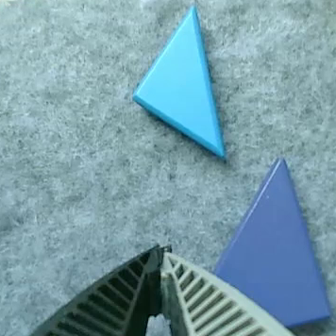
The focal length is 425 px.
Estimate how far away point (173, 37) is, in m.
0.130
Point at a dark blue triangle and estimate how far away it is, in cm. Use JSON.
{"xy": [276, 250], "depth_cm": 11.9}
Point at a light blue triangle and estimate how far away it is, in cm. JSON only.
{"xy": [181, 83], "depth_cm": 12.8}
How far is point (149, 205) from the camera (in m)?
0.137
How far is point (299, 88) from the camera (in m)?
0.130
